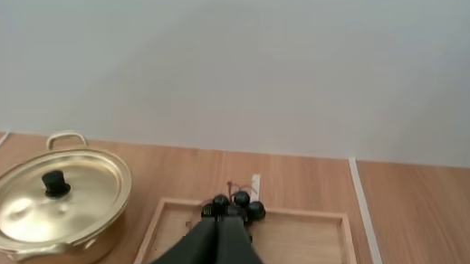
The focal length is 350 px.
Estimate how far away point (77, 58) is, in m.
0.53
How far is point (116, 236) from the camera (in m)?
0.44
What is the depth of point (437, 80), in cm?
52.3
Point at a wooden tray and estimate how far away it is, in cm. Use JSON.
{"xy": [305, 247], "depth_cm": 45.3}
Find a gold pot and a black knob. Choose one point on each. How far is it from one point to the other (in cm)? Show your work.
Gold pot: at (52, 213), depth ≈ 39.2 cm
Black knob: at (53, 180), depth ≈ 39.9 cm
Gap in the image plane ≈ 3.7 cm
Depth gap = 39.9 − 39.2 = 0.7 cm
Total distance = √(gap in the image plane² + depth gap²) = √(3.7² + 0.7²) = 3.8 cm
